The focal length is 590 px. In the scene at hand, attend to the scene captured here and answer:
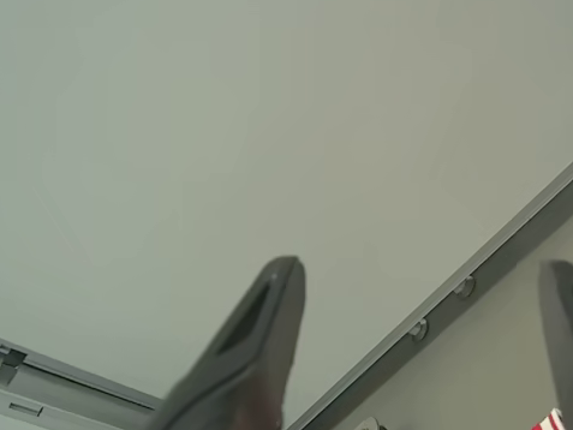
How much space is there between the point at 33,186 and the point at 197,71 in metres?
0.235

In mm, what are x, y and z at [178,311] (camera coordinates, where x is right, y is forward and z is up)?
(-138, 815, -129)

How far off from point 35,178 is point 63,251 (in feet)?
0.338

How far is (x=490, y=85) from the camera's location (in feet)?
2.019

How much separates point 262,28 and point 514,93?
278 mm

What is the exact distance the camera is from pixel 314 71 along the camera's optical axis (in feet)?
2.033

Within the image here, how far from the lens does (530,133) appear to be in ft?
2.111

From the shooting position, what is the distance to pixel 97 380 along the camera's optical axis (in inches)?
34.89

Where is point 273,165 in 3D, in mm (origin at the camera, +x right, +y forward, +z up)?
(-12, 685, 56)

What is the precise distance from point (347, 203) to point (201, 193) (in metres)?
0.170

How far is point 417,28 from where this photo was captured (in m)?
0.588

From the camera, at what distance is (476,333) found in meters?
0.780

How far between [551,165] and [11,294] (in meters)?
0.689

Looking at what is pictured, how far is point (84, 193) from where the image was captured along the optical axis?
71.4 cm

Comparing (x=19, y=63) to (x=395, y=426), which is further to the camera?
(x=395, y=426)

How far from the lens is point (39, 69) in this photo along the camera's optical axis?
631 mm

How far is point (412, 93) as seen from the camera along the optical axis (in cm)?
62.6

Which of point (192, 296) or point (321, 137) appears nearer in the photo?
point (321, 137)

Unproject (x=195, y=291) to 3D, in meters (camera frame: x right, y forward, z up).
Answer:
(-0.113, 0.792, -0.099)

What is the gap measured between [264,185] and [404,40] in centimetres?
23.0

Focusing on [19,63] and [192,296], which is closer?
[19,63]
